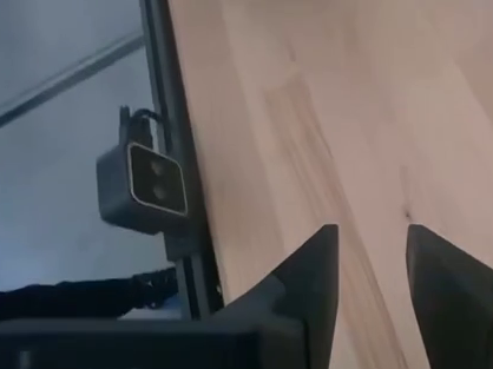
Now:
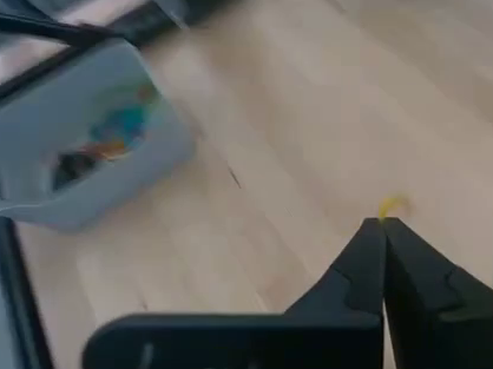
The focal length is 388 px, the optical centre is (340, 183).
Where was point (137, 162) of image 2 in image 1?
out of view
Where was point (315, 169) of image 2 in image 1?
out of view
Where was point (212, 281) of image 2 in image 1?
[395, 37]
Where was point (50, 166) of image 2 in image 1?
out of view
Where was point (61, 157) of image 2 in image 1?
out of view
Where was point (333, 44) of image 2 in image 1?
out of view
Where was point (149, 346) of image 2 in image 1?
on the gripper
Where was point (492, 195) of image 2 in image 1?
out of view
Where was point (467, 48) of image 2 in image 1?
out of view
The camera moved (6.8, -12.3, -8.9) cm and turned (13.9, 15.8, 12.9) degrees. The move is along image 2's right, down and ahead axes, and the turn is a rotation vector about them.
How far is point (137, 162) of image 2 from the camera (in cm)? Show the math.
In image 1: out of view, so can't triangulate
Depth ≈ 40.0 cm
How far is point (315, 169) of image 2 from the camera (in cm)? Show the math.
In image 1: out of view, so can't triangulate
Depth ≈ 40.5 cm
